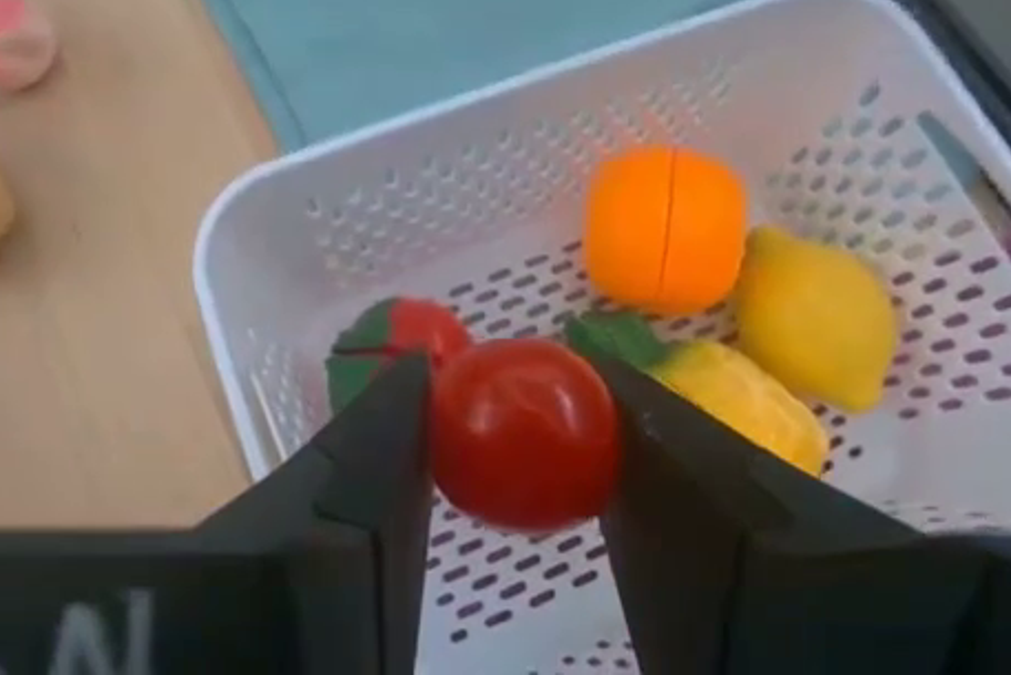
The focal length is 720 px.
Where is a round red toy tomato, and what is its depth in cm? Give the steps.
Pixel: (525, 454)
Endpoints: (524, 339), (524, 530)
Size in the image = 530 - 339 = 191 px
Physical size ≈ 2.3 cm
Depth = focal length × physical size / size in the image = 720 × 2.3 / 191 = 8.7 cm
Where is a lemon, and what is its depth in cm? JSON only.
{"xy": [815, 313], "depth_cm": 21.1}
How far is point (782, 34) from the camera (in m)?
0.200
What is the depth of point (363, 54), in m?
0.277
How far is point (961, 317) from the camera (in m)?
0.205
